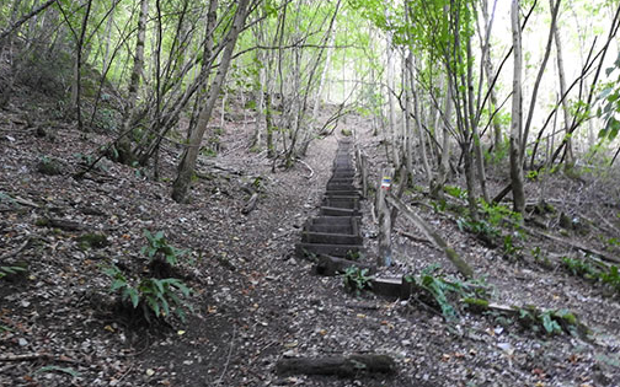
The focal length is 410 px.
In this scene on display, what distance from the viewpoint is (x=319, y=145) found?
961 inches

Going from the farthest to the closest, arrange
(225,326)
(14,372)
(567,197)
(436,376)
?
1. (567,197)
2. (225,326)
3. (436,376)
4. (14,372)

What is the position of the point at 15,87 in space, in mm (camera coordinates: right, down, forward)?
(-8154, -2926, 10976)

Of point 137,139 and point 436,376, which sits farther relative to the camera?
point 137,139

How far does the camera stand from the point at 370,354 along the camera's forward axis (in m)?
3.69

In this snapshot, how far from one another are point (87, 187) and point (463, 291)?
19.1ft

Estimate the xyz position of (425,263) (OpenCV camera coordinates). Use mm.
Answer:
(1726, 1054, 6322)

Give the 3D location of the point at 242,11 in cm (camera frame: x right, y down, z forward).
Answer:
(-116, -314, 698)

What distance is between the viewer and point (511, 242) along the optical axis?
742 centimetres

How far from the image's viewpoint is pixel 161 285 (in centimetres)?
398

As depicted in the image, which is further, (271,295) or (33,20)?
(33,20)

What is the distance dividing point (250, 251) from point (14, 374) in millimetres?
4238

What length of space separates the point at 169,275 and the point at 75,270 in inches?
41.3

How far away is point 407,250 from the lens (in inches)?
275

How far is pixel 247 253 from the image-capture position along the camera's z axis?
6.82 m

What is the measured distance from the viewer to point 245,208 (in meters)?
8.96

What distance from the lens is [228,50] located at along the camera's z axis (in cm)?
726

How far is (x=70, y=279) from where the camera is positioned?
412 cm

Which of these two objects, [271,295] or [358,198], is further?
[358,198]

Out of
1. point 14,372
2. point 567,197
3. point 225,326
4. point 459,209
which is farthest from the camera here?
point 567,197

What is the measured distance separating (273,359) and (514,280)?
4126 mm

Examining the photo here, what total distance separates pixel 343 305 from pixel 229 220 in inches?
151

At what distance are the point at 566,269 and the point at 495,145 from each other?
8.86 m
